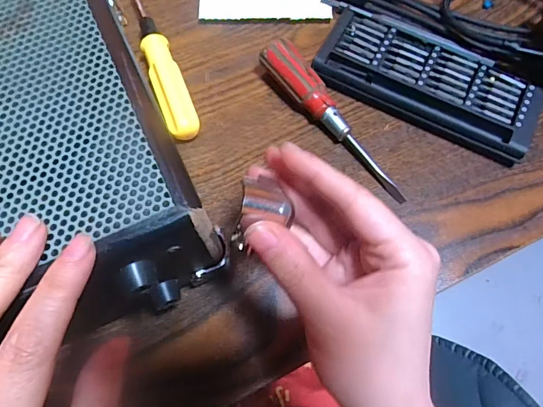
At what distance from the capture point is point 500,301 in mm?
966

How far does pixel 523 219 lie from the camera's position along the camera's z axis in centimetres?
26.0

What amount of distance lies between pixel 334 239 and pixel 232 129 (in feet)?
0.408

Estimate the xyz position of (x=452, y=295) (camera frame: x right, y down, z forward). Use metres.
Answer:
(0.455, 0.230, 1.006)

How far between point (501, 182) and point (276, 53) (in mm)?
176

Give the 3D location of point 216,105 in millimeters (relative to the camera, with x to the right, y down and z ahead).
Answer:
(-40, -70, 290)

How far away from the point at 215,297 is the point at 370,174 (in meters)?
0.129

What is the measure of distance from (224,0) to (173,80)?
9.0 centimetres

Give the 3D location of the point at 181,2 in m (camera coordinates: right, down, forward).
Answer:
(-0.071, -0.159, 0.319)

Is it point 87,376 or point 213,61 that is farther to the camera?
point 213,61

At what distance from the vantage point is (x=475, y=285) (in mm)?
989

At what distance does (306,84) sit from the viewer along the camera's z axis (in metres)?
0.270

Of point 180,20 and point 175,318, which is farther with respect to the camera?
point 180,20

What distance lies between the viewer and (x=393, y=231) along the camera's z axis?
16.8cm

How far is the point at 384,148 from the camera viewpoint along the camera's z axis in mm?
279

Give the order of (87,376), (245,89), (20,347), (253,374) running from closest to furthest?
(20,347), (87,376), (253,374), (245,89)

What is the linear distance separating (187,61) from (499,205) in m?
0.241

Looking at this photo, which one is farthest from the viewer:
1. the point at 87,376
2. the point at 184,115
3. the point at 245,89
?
the point at 245,89

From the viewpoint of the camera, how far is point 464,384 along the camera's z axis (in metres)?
0.432

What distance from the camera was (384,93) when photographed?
287 mm

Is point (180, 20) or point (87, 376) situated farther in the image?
point (180, 20)

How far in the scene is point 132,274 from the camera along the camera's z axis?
0.548ft

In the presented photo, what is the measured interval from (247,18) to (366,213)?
0.211 meters
